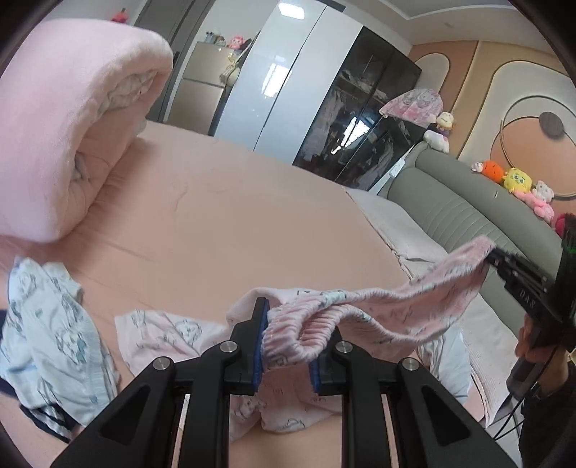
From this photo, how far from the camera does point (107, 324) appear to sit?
194 millimetres

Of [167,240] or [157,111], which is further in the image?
[157,111]

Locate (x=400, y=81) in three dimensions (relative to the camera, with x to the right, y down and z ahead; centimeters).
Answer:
(110.2, -157.7, 150.3)

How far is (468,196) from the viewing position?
2.672 ft

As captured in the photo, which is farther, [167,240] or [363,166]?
[363,166]

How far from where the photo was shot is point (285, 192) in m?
0.768

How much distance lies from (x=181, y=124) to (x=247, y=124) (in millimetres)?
523

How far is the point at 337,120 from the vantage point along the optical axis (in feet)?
5.750

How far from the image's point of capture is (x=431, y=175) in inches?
40.68

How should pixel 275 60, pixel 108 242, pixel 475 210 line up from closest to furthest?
pixel 108 242 → pixel 475 210 → pixel 275 60

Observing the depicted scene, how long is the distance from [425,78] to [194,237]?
2.179 m

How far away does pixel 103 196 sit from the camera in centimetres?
34.9

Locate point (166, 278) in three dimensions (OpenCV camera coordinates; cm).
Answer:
(-17.8, 5.0, 29.4)

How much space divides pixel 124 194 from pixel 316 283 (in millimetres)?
460

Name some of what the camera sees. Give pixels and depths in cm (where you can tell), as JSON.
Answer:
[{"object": "pale blue printed garment", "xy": [50, 331]}, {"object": "pink bed", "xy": [223, 216], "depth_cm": 48.4}, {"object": "rolled pink quilt", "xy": [61, 126]}, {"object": "grey padded headboard", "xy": [457, 212], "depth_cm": 83.2}]

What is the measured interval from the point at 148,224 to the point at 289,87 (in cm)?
158.9

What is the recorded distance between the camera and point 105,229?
295 millimetres

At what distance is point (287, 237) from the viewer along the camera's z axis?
0.532 metres
